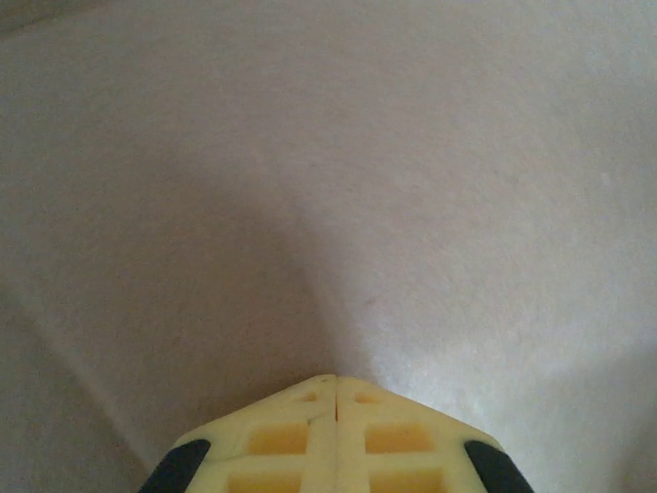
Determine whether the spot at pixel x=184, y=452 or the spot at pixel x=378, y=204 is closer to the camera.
the spot at pixel x=184, y=452
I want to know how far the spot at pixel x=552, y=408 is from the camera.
approximately 12.6 cm
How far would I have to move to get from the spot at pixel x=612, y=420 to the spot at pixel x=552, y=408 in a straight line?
approximately 3.0 cm
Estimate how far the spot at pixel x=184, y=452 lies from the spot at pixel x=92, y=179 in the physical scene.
approximately 5.2 cm
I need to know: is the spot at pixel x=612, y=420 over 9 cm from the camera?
yes
